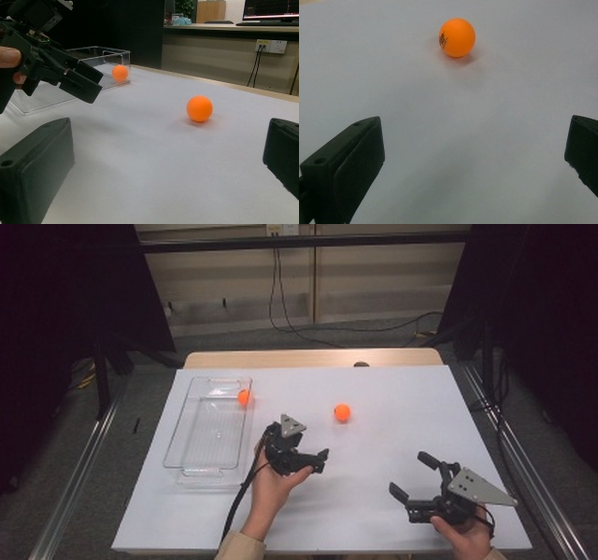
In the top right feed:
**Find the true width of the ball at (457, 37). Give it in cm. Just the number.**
3.7

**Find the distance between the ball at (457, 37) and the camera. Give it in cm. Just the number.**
20.6

